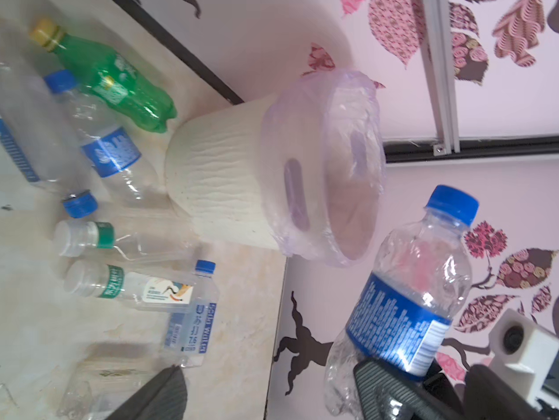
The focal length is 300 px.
1. Sorting objects by depth in ascending order, with depth measured from the camera, which comes last, the blue cap located at <448, 200> or the green bottle located at <103, 71>? Answer in JSON.
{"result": "the green bottle"}
2. Seen from the camera, is the motion right or left when the hand shifts sideways from where the blue cap located at <448, 200> is to where the green bottle located at <103, 71> is? Answer in JSON.
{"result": "left"}
3. To extend this photo's scene beyond the gripper, continuing away from the blue cap located at <448, 200>, should I add canvas on the left or right edge? Answer in JSON.
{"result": "left"}
4. If this photo were printed on thin paper and viewed from the front, which side would the green bottle located at <103, 71> be on, left or right? Answer in JSON.
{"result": "left"}
